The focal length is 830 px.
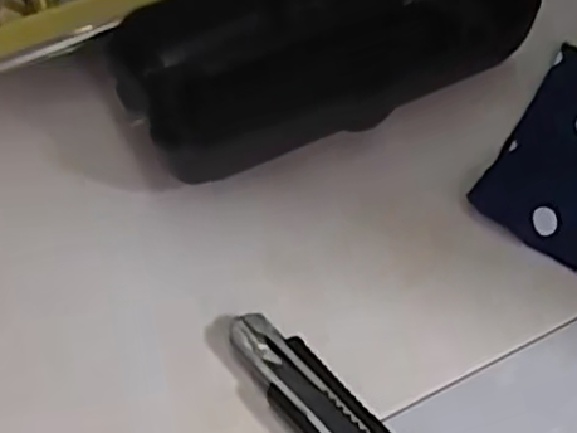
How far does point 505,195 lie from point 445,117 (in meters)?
0.028

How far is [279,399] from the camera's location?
18.8 cm

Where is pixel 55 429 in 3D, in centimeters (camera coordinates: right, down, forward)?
(-5.4, 4.9, 19.1)

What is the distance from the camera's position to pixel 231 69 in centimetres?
24.2

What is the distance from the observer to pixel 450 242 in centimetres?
21.4

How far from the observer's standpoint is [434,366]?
0.197m

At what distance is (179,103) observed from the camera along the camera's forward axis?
24.5 cm

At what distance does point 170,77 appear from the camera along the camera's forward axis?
0.237 meters

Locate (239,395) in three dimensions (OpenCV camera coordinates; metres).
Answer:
(-0.012, 0.043, 0.196)

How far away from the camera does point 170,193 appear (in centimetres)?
22.5

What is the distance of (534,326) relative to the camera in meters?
0.203

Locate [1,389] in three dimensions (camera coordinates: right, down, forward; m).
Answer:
(-0.068, 0.041, 0.197)

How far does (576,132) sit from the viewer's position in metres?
0.234
